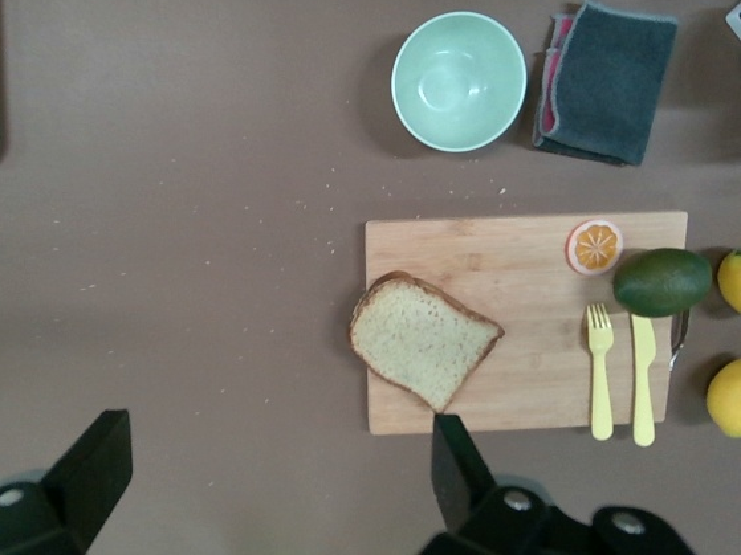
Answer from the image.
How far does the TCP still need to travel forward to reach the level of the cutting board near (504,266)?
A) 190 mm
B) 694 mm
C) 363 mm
C)

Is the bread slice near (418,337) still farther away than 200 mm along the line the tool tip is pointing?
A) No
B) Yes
B)

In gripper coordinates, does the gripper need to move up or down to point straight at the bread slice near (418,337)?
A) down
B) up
A)

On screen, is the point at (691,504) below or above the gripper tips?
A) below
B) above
A)

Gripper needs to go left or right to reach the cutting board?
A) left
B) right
B)

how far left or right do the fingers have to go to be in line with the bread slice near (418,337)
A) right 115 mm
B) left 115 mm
A)

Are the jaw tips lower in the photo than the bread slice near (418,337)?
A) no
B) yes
B)

